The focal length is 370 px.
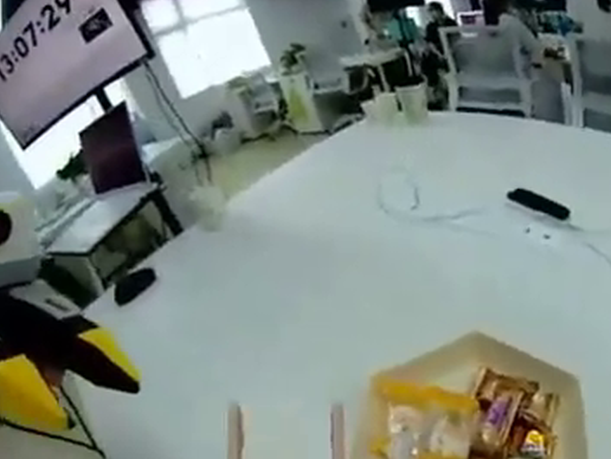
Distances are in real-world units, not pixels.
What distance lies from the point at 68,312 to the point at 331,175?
704mm

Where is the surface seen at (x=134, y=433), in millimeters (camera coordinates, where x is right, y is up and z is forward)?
(-214, -244, 364)

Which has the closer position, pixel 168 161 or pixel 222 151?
pixel 168 161

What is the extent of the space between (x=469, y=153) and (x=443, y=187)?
177mm

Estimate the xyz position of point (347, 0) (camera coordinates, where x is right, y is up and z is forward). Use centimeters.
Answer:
(72.4, 391.3, 529.3)

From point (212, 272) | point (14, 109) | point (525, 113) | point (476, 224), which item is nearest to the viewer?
point (476, 224)

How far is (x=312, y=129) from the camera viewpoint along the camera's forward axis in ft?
13.231

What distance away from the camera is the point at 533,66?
6.571 ft

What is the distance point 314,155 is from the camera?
3.332ft

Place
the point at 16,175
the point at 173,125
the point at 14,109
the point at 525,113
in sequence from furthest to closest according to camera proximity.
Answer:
the point at 173,125 > the point at 16,175 > the point at 525,113 > the point at 14,109

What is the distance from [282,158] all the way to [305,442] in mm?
3511

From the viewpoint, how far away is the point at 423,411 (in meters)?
0.273

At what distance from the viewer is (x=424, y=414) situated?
270 millimetres

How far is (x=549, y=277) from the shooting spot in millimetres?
382

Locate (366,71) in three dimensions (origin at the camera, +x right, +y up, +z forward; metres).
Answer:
(0.625, 1.657, 3.528)

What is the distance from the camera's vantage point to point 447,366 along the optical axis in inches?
12.33

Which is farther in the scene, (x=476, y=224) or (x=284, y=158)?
(x=284, y=158)

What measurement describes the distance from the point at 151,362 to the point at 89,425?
0.443ft

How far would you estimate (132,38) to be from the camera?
650 millimetres

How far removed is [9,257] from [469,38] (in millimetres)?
2258

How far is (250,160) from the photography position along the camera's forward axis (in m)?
4.017

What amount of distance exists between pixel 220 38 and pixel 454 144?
15.420 ft

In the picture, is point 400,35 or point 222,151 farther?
point 222,151
